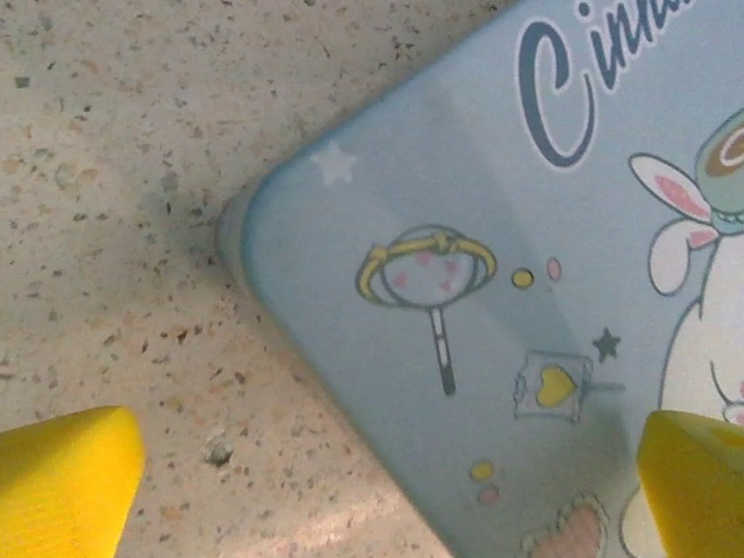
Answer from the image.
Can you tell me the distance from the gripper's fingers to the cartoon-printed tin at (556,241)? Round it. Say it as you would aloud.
Two inches.

